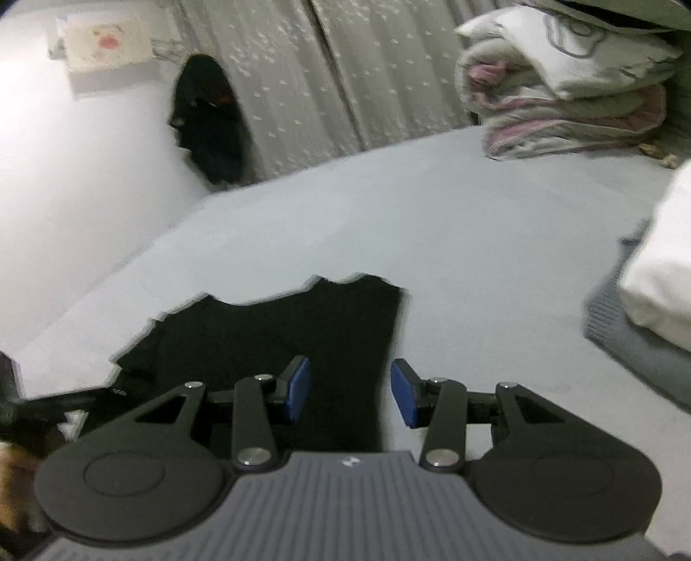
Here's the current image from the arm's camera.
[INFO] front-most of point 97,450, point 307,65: Point 97,450.
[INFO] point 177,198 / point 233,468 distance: 2.5 m.
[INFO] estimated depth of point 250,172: 2.4 m.
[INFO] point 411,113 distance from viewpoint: 1.9 m.
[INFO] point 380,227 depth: 0.4 m.
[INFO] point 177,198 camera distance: 2.1 m.
